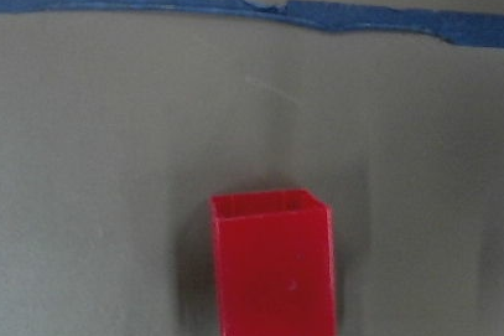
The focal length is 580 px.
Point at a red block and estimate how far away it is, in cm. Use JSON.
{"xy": [273, 236], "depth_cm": 14.7}
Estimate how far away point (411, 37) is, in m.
0.17
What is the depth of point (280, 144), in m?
0.18
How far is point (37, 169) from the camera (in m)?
0.17
